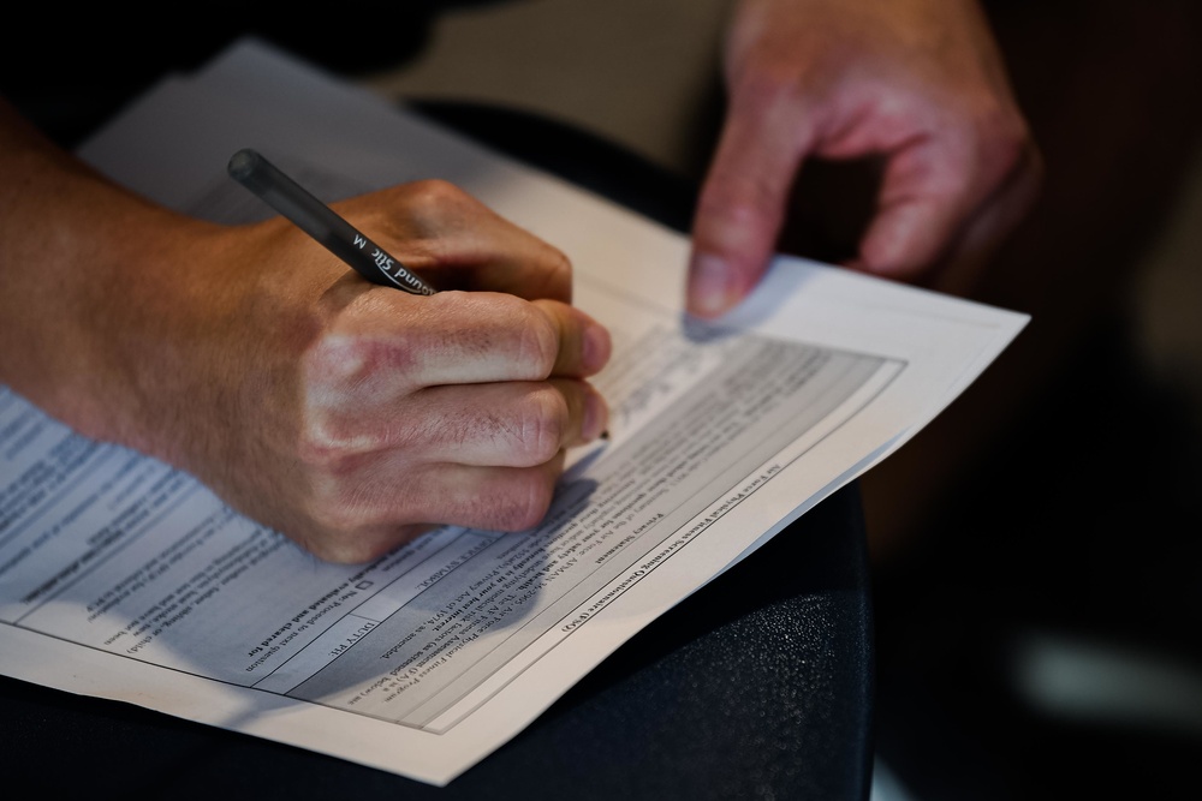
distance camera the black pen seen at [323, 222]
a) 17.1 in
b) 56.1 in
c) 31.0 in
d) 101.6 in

a

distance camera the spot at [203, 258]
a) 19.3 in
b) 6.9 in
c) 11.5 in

a

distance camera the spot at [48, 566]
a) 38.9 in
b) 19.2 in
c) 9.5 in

b

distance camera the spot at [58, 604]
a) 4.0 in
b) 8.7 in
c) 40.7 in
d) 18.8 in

d

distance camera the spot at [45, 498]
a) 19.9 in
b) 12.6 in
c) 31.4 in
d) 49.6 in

a

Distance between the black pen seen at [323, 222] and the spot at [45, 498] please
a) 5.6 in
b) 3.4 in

a

